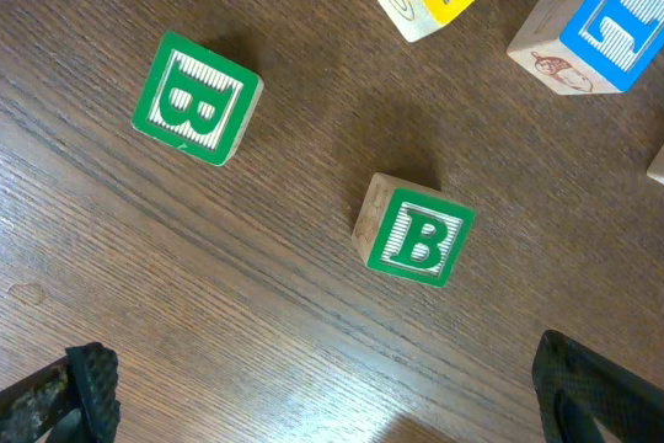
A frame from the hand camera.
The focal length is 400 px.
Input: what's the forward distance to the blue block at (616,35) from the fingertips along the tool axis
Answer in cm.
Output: about 6.4 cm
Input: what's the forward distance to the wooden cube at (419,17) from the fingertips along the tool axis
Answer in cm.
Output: about 7.1 cm
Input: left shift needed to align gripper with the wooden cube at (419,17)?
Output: no
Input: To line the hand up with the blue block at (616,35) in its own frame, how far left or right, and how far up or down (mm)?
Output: right 94 mm; up 70 mm
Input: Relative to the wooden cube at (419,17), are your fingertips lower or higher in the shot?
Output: lower
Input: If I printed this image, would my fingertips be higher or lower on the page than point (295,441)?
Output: higher
